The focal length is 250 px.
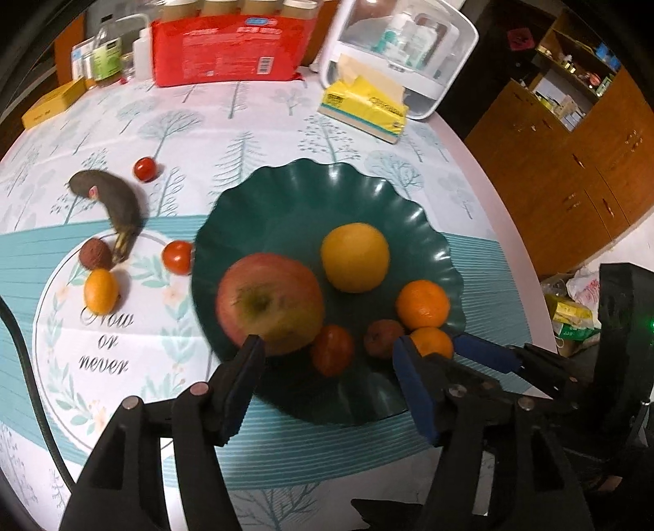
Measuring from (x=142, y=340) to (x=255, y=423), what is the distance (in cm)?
10.5

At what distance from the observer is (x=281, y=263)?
141mm

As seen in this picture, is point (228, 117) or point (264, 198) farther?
point (228, 117)

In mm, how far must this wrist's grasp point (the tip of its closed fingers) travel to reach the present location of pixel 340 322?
67

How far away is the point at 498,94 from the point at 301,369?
234.6 centimetres

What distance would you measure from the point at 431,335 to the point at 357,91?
35.5 cm

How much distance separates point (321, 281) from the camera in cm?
20.7

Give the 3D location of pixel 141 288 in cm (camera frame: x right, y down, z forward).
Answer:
(-14.9, 0.9, 16.4)

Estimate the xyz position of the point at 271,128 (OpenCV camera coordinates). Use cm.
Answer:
(-7.4, -20.3, 29.4)

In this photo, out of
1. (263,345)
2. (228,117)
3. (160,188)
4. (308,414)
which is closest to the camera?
(263,345)

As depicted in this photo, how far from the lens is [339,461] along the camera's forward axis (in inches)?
6.02

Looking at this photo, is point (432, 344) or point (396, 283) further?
point (396, 283)

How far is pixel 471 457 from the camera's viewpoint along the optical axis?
0.04 metres

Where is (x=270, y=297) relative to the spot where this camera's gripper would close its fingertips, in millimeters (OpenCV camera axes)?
(-29, -24, 2)

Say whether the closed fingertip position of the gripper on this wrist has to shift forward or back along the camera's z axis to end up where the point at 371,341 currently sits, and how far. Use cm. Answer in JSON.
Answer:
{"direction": "forward", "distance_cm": 4.7}

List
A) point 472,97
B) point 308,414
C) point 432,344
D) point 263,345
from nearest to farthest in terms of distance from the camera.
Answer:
point 263,345, point 308,414, point 432,344, point 472,97

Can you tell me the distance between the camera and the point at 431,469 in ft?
0.54

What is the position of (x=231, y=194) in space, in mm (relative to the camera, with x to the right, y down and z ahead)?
(-80, -71, 196)

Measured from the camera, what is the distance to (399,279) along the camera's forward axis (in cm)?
23.2

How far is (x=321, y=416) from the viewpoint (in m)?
0.14

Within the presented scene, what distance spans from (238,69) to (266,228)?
0.37 m

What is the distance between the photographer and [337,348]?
0.16 metres

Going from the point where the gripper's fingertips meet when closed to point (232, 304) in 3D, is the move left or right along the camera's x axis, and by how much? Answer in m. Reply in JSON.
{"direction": "left", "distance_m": 0.051}

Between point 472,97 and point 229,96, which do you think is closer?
point 229,96

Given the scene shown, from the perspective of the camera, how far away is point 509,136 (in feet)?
4.18

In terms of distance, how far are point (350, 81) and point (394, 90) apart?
3.70 inches

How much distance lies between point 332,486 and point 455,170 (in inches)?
19.51
